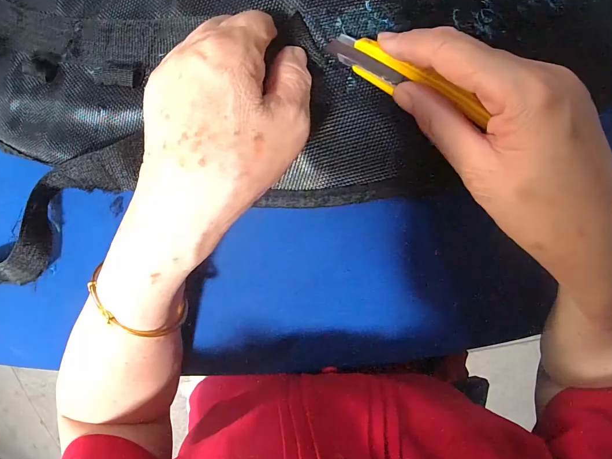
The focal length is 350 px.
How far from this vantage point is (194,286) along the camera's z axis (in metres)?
0.249

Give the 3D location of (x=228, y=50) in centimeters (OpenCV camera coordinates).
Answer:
(-3.1, -7.9, 13.8)

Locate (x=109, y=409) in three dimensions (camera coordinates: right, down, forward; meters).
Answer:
(-0.141, 0.130, 0.203)

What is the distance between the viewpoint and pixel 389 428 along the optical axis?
189 mm

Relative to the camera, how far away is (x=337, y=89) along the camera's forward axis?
8.23 inches

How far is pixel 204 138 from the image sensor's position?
0.458 feet

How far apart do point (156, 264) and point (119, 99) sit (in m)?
0.132

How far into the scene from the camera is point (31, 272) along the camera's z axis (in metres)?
0.225

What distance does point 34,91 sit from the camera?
198 mm

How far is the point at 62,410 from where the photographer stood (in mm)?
210

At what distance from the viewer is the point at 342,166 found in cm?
22.1

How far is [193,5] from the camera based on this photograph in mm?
192

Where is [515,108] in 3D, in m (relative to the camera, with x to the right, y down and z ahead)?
(0.081, -0.047, 0.112)

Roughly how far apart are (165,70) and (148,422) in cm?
24.7

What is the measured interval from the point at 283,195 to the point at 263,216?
21 mm
